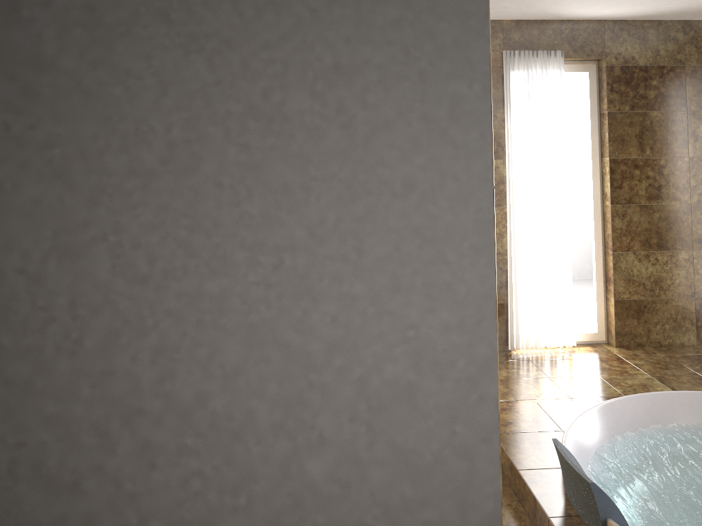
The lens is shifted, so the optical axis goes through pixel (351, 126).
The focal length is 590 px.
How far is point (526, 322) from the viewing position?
4365 mm

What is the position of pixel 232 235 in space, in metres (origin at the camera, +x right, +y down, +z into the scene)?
(-0.12, 0.11, 0.58)

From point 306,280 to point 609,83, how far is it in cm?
450

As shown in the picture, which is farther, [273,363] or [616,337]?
[616,337]

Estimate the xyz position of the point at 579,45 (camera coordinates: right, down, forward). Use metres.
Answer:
(1.76, -0.63, 4.57)

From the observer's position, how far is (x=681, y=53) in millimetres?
4611

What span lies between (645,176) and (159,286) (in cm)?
467

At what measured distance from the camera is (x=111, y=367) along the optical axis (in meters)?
0.56

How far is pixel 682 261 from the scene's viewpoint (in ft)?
14.8

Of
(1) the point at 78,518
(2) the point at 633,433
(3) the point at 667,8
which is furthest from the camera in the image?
(3) the point at 667,8

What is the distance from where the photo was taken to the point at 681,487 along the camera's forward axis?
243cm

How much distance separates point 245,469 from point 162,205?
26cm

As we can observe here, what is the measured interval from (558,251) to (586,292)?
2.33m

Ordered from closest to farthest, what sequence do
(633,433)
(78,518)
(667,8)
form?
1. (78,518)
2. (633,433)
3. (667,8)

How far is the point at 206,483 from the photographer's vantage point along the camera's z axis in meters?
0.56

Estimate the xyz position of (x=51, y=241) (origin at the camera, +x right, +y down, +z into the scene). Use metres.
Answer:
(-0.28, 0.11, 0.56)

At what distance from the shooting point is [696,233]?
4.54 meters

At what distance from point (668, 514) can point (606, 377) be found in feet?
5.52

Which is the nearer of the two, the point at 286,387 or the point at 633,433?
the point at 286,387

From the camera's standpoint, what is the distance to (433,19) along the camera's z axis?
0.60 metres

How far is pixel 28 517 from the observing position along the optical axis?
55 cm

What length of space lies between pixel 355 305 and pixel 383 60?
24 cm

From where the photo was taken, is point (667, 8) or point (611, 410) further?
point (667, 8)
